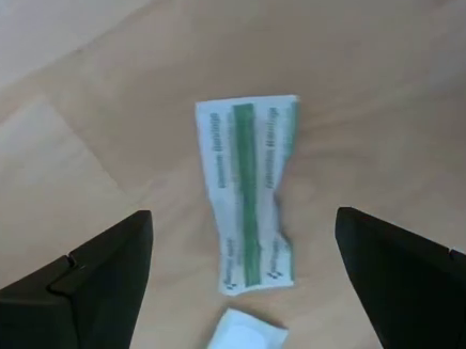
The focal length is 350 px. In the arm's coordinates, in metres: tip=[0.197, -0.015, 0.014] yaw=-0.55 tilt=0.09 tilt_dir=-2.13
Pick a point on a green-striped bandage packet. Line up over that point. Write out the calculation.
Green-striped bandage packet: pixel (246, 125)
Going straight down, the gripper lands at: (237, 185)
Offset right in the picture ≈ 0.002 m
Offset up in the picture ≈ 0.024 m
Picture right, in the arm's axes = (cos(yaw), sin(yaw)) = (cos(-0.55), sin(-0.55)) = (0.853, -0.523)
Picture up, in the arm's axes = (-sin(yaw), cos(yaw)) = (0.523, 0.853)
Move = offset right × picture right + offset up × picture up = 0.002 × (0.853, -0.523) + 0.024 × (0.523, 0.853) = (0.014, 0.019) m
New position = tip + move = (0.197, -0.015) + (0.014, 0.019) = (0.211, 0.004) m
Distance to move = √(0.014² + 0.019²) = 0.024 m
Lined up before moving (within 0.02 m)? 0.024 ≥ 0.02, so no
